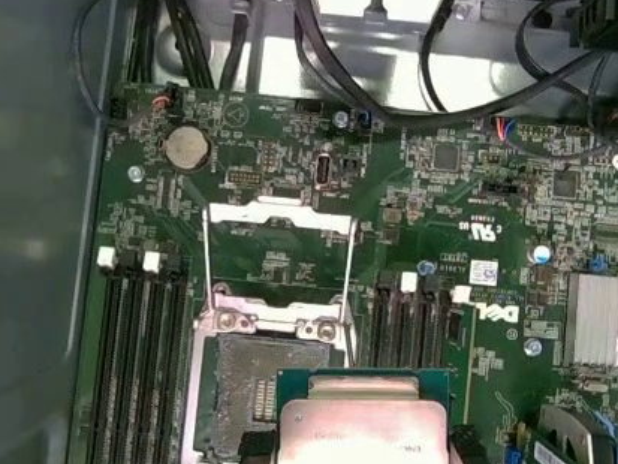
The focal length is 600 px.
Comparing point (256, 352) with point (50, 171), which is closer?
point (50, 171)

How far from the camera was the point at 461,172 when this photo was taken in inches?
11.09

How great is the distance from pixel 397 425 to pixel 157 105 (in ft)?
0.646

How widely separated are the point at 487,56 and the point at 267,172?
0.127 meters

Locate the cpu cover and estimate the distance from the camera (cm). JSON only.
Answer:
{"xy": [279, 250], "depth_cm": 28.1}

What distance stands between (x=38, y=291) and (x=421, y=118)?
0.591ft

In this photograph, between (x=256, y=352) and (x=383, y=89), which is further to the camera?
(x=383, y=89)

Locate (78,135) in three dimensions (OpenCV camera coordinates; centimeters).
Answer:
(-10.0, -4.2, 26.1)

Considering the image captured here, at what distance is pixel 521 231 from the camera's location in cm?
28.0

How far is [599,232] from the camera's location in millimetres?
279

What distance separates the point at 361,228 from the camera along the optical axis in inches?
11.03

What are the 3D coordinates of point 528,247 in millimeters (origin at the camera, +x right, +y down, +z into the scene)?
(105, 7, 279)

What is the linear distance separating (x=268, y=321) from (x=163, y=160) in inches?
3.57

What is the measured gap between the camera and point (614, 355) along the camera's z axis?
0.869ft

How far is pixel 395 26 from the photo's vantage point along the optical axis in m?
0.208

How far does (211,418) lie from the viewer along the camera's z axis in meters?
0.277

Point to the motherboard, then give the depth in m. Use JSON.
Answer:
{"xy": [525, 225], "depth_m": 0.280}

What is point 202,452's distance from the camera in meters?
0.277

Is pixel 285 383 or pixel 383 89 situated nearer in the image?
pixel 285 383
